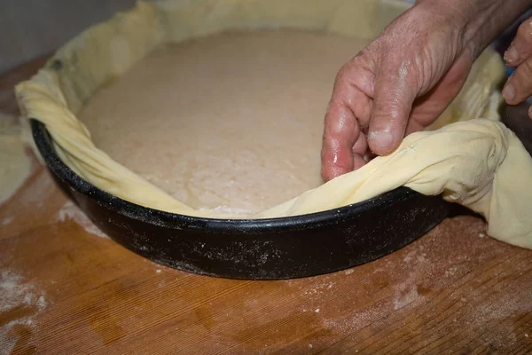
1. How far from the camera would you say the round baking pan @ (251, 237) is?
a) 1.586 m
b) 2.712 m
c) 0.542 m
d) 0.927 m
c
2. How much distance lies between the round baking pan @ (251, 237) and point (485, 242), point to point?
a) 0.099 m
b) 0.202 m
b
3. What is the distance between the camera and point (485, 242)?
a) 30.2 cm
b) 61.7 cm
b
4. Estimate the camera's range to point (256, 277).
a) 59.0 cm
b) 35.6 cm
a
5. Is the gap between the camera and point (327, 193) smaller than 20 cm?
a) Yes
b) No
b
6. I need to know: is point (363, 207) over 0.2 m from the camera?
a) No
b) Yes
b
